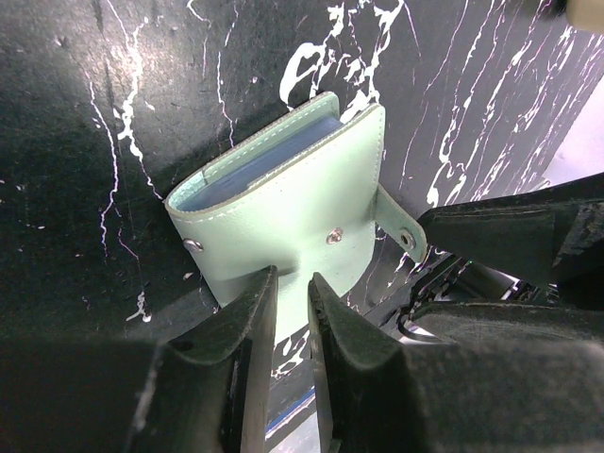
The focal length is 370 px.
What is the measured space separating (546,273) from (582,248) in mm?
19

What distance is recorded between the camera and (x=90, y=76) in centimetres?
8.1

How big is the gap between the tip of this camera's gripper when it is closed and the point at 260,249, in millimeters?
26

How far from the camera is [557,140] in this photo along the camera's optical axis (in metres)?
0.484

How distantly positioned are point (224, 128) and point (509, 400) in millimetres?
101

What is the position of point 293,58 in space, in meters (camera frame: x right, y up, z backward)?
(0.000, 0.054, -0.116)

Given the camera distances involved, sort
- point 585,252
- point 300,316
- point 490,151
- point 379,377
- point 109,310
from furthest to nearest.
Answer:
point 490,151 > point 300,316 > point 585,252 > point 109,310 > point 379,377

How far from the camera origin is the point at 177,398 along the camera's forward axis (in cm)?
3.8

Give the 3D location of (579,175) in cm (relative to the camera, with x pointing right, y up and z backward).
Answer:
(44.2, 8.4, -56.8)

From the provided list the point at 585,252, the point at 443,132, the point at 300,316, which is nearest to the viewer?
the point at 585,252

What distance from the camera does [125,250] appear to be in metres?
0.111

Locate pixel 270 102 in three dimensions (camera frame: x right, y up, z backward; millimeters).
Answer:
(-8, 41, -119)

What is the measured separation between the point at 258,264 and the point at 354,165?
0.050m

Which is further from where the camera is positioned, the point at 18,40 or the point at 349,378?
the point at 18,40

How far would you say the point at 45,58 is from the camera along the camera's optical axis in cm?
7.3

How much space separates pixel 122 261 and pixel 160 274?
1.6 cm

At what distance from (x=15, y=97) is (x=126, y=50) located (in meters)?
0.025

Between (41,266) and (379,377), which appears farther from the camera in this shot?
(41,266)

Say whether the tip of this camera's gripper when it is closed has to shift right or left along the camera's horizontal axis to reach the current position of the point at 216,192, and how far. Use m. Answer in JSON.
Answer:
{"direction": "left", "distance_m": 0.022}

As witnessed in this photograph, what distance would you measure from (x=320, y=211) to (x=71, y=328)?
0.090 metres

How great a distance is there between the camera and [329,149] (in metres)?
0.118

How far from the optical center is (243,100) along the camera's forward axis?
112 millimetres

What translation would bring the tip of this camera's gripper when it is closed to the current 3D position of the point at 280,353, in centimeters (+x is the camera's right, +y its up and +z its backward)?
(-0.7, -6.0, -8.6)

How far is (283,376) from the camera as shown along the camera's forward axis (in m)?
0.260

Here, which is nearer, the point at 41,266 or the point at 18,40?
the point at 18,40

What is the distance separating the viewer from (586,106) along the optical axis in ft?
1.629

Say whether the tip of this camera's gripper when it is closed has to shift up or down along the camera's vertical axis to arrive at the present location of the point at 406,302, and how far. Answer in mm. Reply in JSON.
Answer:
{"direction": "down", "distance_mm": 59}
